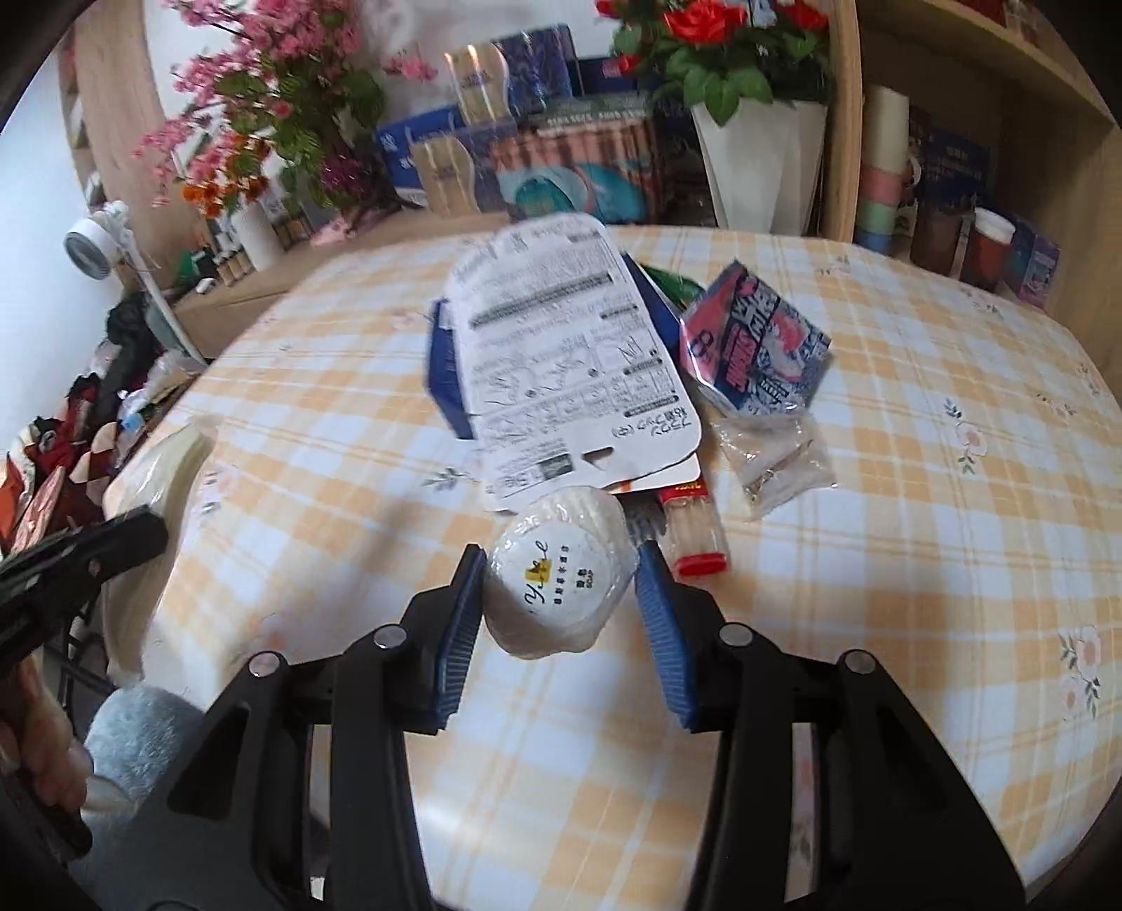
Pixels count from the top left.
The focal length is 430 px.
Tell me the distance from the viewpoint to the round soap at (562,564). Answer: 110 mm or so.
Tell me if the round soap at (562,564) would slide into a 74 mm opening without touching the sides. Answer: yes
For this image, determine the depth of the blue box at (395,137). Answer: 708 mm.
